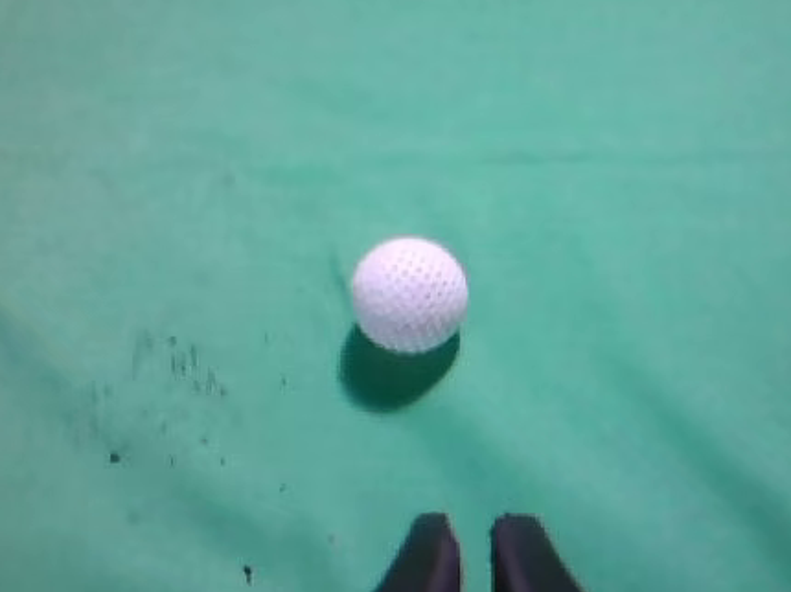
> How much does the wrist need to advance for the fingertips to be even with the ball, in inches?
6.6
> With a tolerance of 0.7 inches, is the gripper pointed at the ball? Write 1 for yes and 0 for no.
0
